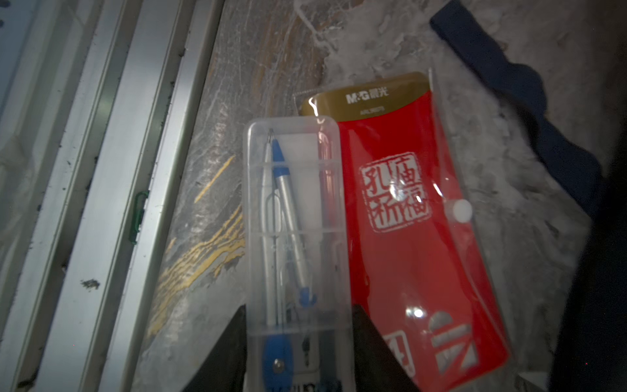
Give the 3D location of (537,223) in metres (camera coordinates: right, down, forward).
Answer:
(0.150, 0.019, 0.138)

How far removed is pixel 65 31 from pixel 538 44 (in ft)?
0.96

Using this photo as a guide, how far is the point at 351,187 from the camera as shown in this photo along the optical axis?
0.12 m

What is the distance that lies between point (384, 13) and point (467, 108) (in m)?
0.08

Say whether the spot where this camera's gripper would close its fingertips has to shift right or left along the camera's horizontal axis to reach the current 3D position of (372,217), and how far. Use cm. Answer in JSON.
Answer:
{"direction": "right", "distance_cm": 4.0}

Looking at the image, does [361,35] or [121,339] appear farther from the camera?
[361,35]

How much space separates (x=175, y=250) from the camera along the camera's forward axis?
0.380 ft

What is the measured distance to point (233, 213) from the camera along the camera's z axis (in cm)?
12.0

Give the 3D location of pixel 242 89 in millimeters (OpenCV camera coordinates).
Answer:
(-33, -55, 127)

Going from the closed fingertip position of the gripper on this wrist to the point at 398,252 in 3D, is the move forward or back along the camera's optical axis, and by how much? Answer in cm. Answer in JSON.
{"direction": "forward", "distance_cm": 2.3}

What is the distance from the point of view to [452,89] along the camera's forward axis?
141mm

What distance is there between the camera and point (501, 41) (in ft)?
0.48

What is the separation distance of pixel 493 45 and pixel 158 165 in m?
0.22

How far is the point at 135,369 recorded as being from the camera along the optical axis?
4.29 inches

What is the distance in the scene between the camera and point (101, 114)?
0.391ft

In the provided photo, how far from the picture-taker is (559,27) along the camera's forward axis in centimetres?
15.3

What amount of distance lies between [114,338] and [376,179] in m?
0.15

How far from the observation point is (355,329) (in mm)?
75

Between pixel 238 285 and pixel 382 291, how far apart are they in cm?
7.6

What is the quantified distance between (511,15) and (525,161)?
0.10m

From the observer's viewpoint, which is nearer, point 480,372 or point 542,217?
point 480,372

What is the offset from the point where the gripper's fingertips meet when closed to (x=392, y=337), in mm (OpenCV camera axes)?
(50, 20, 19)

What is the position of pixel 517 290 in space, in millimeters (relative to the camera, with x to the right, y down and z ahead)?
(132, 56, 132)

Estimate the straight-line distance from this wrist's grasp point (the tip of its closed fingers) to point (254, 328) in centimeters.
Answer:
2.3
